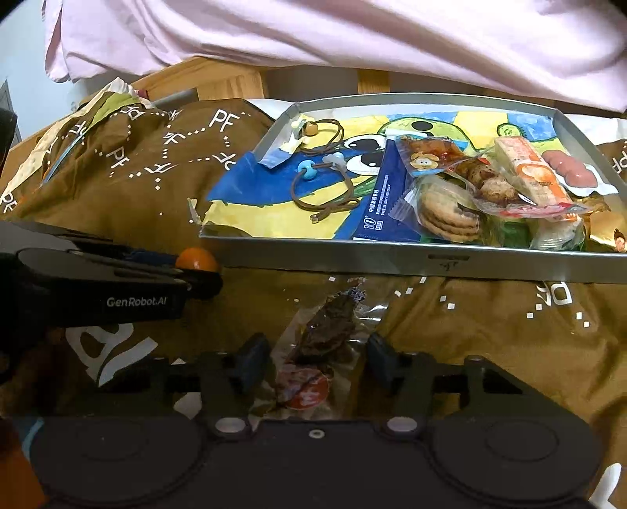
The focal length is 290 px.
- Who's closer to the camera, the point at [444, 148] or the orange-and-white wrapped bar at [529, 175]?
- The orange-and-white wrapped bar at [529, 175].
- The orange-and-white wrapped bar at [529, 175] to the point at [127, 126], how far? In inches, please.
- Approximately 16.7 in.
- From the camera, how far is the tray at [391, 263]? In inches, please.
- Approximately 6.8 in.
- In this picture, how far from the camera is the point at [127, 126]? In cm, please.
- Approximately 27.7 cm.
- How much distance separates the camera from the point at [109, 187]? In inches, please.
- Approximately 9.2 in.
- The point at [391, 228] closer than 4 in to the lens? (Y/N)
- N.
